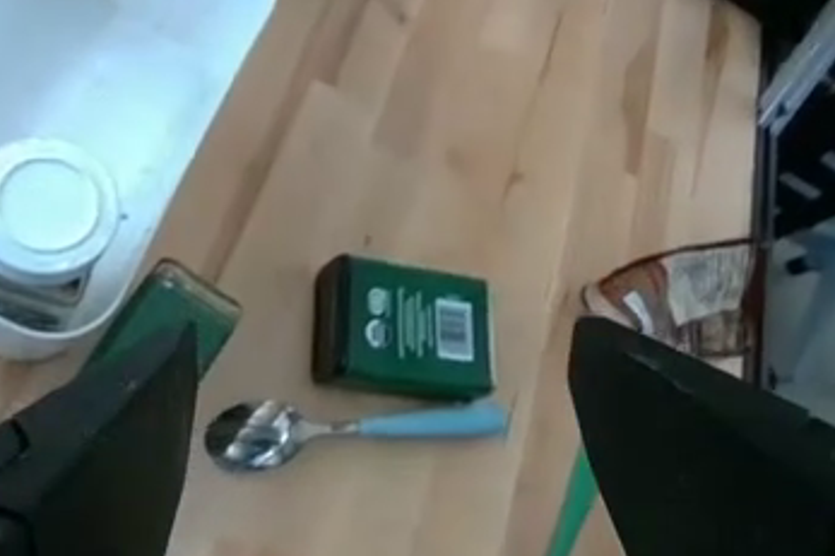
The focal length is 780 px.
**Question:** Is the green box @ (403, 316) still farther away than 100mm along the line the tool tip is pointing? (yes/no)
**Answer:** yes

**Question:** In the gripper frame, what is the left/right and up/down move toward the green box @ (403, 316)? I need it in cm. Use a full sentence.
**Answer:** Aligning the claw with the green box @ (403, 316) in the gripper frame takes 2.9cm to the right and 11.4cm down.

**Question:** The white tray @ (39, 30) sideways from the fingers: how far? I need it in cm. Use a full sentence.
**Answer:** I need to move sideways to line up with the white tray @ (39, 30), and the move is 14.6cm to the left.

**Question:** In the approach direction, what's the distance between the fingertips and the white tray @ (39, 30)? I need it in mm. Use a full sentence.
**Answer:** The approach-axis offset between the TCP and the white tray @ (39, 30) is 287mm.

